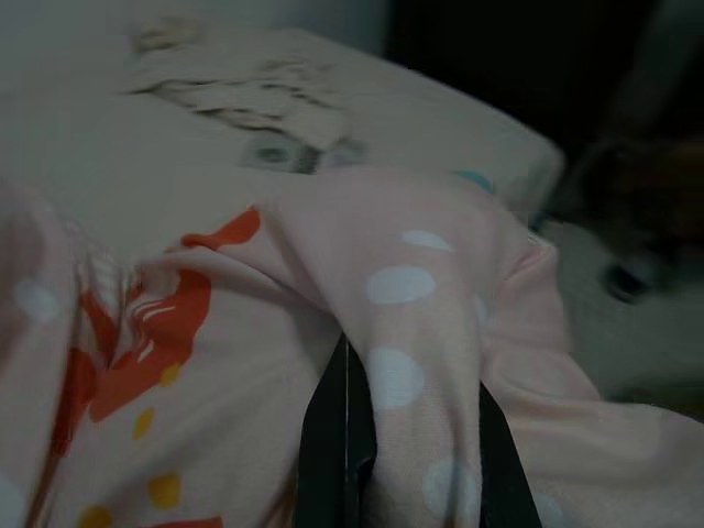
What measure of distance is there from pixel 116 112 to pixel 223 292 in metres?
0.909

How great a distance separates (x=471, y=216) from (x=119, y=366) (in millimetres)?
132

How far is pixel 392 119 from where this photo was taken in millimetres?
924

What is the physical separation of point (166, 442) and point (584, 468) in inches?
3.87

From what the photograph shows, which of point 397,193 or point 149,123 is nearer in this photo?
point 397,193

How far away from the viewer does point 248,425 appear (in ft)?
0.352

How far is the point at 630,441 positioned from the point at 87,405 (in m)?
0.168

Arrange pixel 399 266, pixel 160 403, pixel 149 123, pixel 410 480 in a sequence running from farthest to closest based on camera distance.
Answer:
pixel 149 123 → pixel 160 403 → pixel 399 266 → pixel 410 480

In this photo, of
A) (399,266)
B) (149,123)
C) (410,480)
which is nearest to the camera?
(410,480)

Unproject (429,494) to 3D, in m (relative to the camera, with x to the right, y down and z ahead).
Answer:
(0.012, 0.035, 0.066)

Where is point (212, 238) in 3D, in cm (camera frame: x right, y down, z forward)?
(-5.0, -0.7, 16.3)

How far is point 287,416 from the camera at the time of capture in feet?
0.348

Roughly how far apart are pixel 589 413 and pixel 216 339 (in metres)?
0.103

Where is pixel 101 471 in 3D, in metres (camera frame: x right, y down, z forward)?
(-0.065, 0.056, 0.118)

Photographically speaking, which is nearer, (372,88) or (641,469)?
(641,469)

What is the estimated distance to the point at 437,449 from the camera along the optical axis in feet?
0.225

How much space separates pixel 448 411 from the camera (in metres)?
0.071

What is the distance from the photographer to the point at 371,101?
96.6 cm

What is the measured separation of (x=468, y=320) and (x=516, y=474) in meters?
0.027

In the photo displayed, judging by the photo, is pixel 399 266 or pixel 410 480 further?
pixel 399 266

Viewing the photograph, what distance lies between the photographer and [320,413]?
0.077 meters

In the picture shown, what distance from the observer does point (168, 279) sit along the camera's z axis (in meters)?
0.177

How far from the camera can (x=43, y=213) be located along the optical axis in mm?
201
